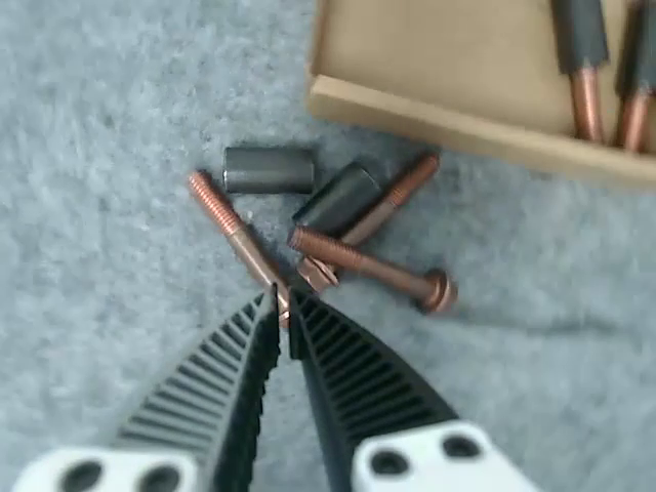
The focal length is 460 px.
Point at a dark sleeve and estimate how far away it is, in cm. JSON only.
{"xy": [338, 200], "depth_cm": 17.9}
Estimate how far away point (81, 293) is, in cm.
18.5
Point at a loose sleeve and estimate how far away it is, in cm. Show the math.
Position in the image: (269, 169)
Endpoints: (222, 168), (316, 170)
Apparent size = √((316 − 222)² + (170 − 168)²) = 94 px
Real size ≈ 3.5 cm
Depth = focal length × real size ÷ apparent size = 460 × 3.5 ÷ 94 = 17.1 cm
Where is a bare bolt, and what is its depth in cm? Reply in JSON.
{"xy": [369, 264], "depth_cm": 17.8}
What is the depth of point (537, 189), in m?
0.187
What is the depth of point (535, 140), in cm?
16.7
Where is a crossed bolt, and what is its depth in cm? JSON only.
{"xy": [405, 185], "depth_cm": 18.5}
